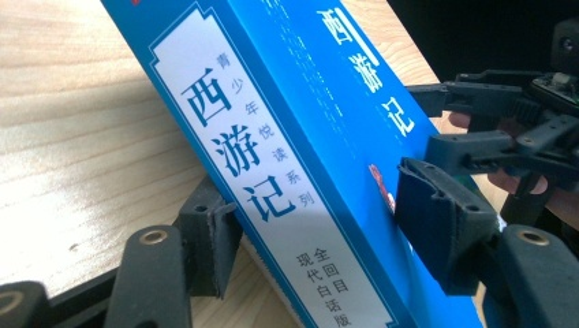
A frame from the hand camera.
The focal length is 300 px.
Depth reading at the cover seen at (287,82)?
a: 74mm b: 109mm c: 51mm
a
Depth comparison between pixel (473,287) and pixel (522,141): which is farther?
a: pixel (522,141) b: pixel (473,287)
a
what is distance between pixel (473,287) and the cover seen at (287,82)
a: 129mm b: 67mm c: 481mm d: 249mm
b
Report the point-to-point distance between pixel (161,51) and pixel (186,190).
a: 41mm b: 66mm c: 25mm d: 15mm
b
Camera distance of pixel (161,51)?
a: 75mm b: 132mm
a
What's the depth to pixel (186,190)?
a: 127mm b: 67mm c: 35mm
a
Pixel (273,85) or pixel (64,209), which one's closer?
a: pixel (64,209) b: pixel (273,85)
b
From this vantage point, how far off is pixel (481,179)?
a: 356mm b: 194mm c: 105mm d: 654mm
a
